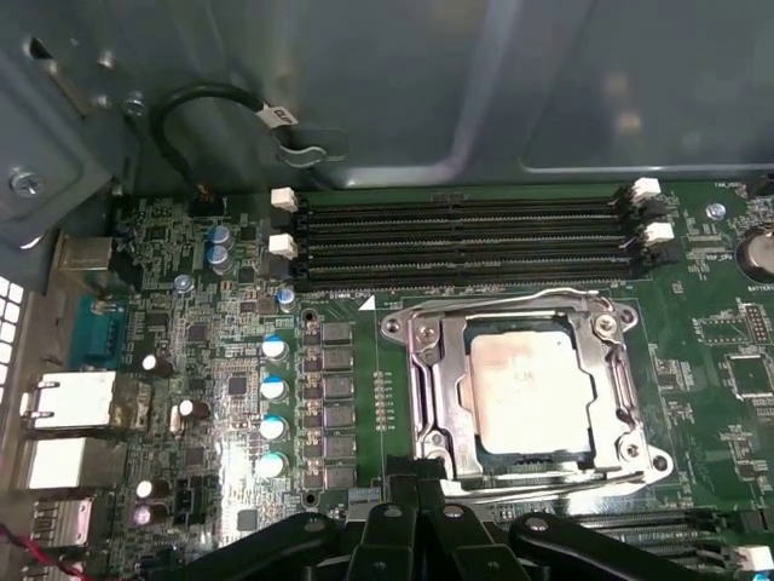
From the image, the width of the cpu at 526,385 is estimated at 0.046 metres.
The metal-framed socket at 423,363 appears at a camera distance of 0.181 metres.
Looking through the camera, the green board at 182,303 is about 0.191 metres away.
